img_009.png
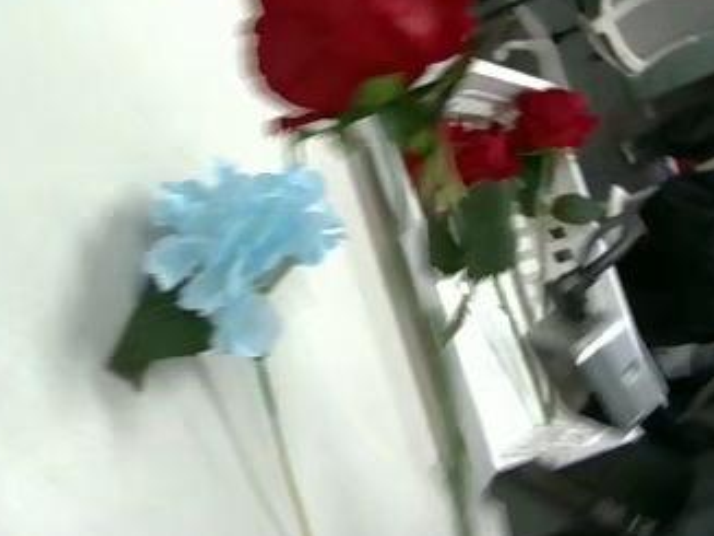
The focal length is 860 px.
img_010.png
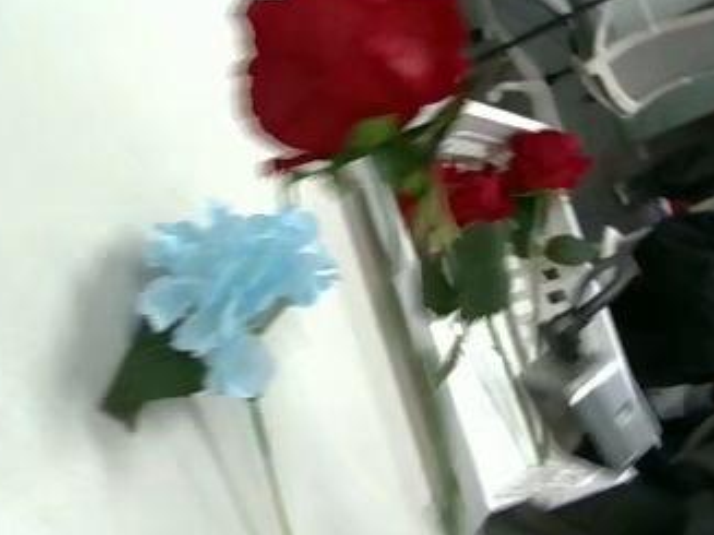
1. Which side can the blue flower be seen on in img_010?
left
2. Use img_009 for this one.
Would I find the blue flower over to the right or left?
left
